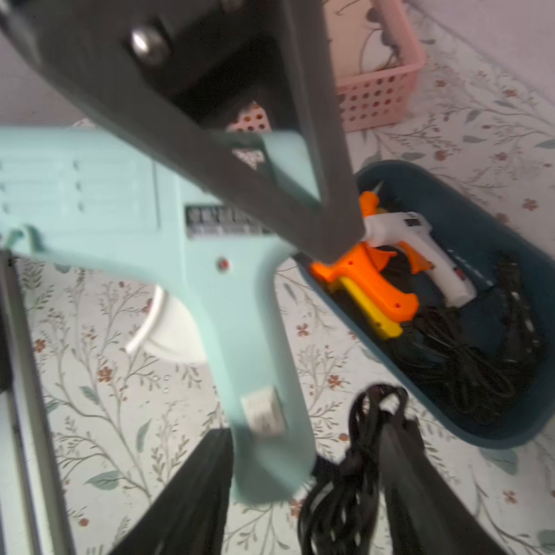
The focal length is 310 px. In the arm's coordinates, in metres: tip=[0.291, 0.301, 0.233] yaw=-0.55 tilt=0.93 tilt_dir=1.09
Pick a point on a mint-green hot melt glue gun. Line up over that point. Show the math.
Mint-green hot melt glue gun: pixel (106, 206)
Going straight down, the gripper lands at: (307, 449)
Error right in the image: about -0.049 m
Error up in the image: about 0.052 m
Image right, in the arm's axes = (cos(yaw), sin(yaw)) = (cos(-0.55), sin(-0.55)) = (0.853, -0.523)
Image up, in the arm's axes = (-sin(yaw), cos(yaw)) = (0.523, 0.853)
Move = error right * image right + error up * image up = -0.049 * (0.853, -0.523) + 0.052 * (0.523, 0.853) = (-0.015, 0.070) m
Target = tip + move = (0.291, 0.301) + (-0.015, 0.070) = (0.276, 0.371) m
Distance to move = sqrt((-0.015)^2 + 0.070^2) = 0.072 m
Lined up before moving (within 0.02 m)? 0.072 >= 0.02, so no
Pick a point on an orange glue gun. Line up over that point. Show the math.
Orange glue gun: pixel (375, 284)
Going straight down, the gripper lands at: (307, 449)
Error right in the image: about 0.049 m
Error up in the image: about 0.125 m
Image right, in the arm's axes = (cos(yaw), sin(yaw)) = (cos(-0.55), sin(-0.55)) = (0.853, -0.523)
Image up, in the arm's axes = (-sin(yaw), cos(yaw)) = (0.523, 0.853)
Move = error right * image right + error up * image up = 0.049 * (0.853, -0.523) + 0.125 * (0.523, 0.853) = (0.107, 0.081) m
Target = tip + move = (0.291, 0.301) + (0.107, 0.081) = (0.398, 0.382) m
Distance to move = sqrt(0.107^2 + 0.081^2) = 0.134 m
Lined up before moving (within 0.02 m)? 0.134 >= 0.02, so no
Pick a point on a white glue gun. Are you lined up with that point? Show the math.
White glue gun: pixel (418, 240)
Going straight down, the gripper lands at: (307, 449)
Error right in the image: about 0.096 m
Error up in the image: about 0.172 m
Image right, in the arm's axes = (cos(yaw), sin(yaw)) = (cos(-0.55), sin(-0.55)) = (0.853, -0.523)
Image up, in the arm's axes = (-sin(yaw), cos(yaw)) = (0.523, 0.853)
Move = error right * image right + error up * image up = 0.096 * (0.853, -0.523) + 0.172 * (0.523, 0.853) = (0.172, 0.097) m
Target = tip + move = (0.291, 0.301) + (0.172, 0.097) = (0.463, 0.398) m
Distance to move = sqrt(0.172^2 + 0.097^2) = 0.197 m
Lined up (within 0.02 m)? 0.197 >= 0.02, so no
